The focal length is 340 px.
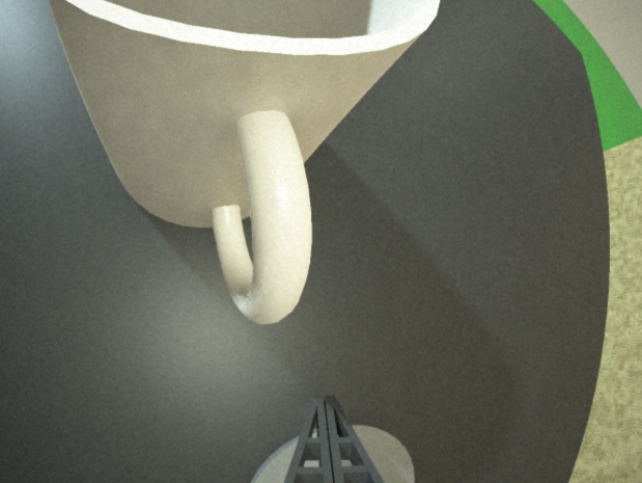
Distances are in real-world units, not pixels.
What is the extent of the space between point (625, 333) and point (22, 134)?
0.722 m

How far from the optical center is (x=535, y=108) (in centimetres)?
25.4

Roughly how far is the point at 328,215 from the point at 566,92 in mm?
361

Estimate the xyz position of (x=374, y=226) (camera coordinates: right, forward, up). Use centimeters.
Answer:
(2.6, 16.2, 0.7)

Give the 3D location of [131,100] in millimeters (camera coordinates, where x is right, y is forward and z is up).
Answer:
(-32, 48, 24)

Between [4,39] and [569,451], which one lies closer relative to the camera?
[4,39]

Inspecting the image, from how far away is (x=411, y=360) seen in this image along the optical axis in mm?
157

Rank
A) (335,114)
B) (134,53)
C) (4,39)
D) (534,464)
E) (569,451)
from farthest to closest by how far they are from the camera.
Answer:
(569,451)
(534,464)
(4,39)
(335,114)
(134,53)

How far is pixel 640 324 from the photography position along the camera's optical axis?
1.198 ft

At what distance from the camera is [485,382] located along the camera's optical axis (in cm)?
17.4

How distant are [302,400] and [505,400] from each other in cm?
13.7

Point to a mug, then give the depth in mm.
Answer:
(222,87), 44 mm

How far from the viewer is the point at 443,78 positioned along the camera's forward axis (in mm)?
206

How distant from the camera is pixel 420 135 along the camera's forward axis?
18.5 centimetres

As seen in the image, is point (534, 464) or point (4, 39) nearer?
point (4, 39)

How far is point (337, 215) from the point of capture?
0.156 meters

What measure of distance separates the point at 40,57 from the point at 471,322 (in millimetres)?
271

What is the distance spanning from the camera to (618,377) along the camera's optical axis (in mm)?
365
